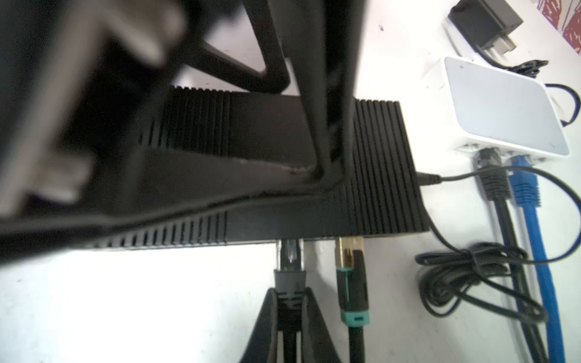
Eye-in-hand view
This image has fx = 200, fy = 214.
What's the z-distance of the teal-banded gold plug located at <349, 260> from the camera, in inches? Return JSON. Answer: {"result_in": 3.7}
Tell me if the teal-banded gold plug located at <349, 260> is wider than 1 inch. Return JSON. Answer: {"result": false}
